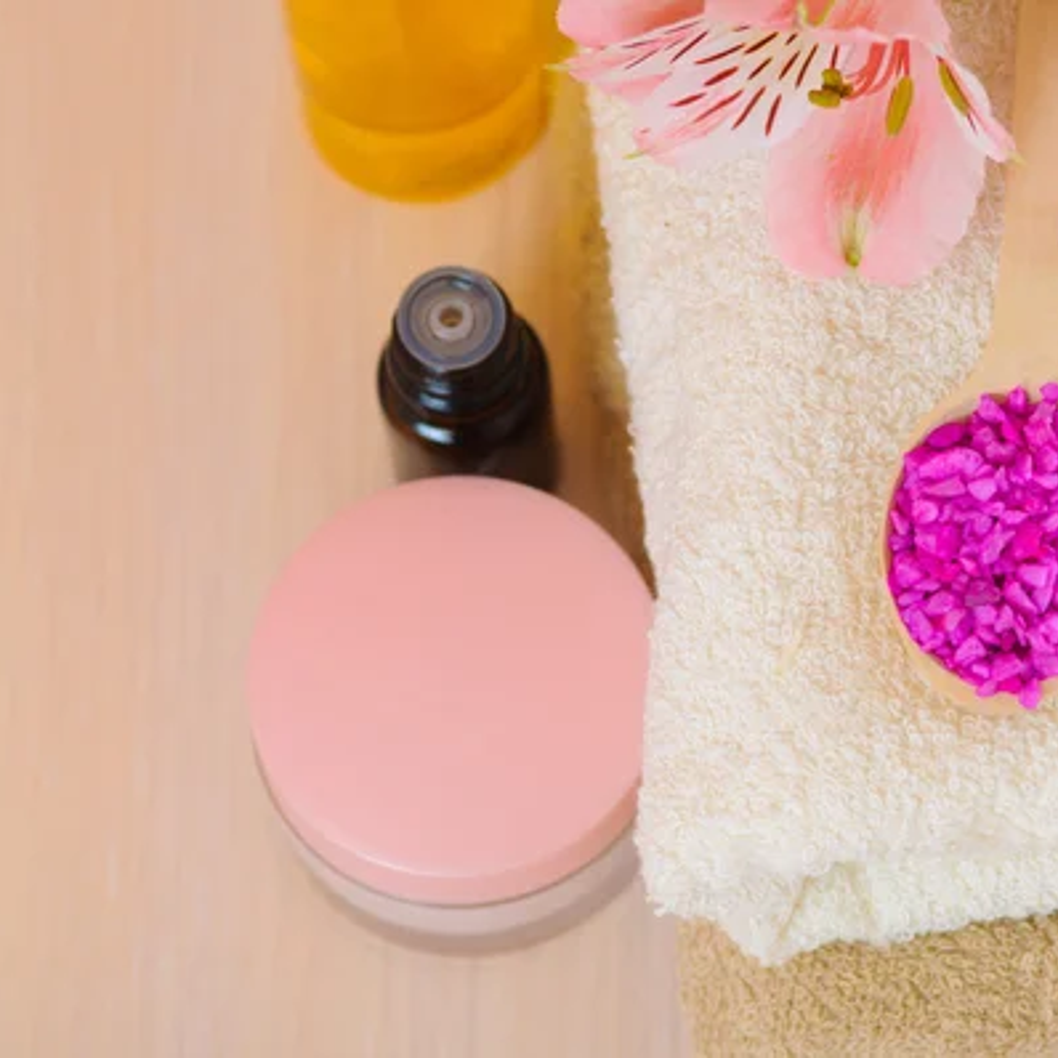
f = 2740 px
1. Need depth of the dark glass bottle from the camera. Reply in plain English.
Its depth is about 46.3 centimetres.
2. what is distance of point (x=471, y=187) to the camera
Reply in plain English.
Roughly 52.7 centimetres.
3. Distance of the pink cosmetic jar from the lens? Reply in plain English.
46.3 centimetres or so.
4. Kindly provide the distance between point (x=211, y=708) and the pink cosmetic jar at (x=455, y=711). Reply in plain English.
My estimate is 6.8 centimetres.
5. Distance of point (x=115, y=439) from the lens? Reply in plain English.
Somewhere near 51.5 centimetres.
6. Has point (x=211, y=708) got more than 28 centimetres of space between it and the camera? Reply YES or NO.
YES
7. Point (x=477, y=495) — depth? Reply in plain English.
Close to 47.9 centimetres.
